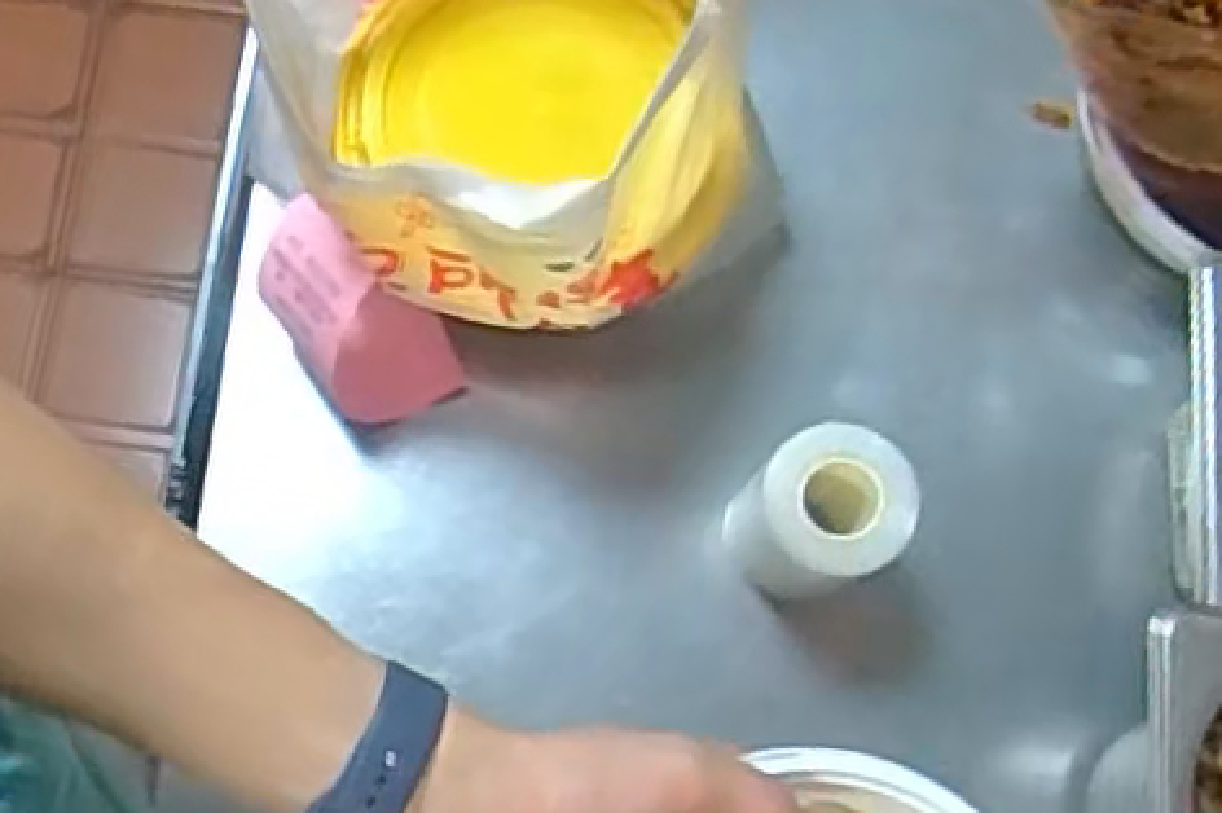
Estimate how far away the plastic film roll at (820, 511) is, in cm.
61.1
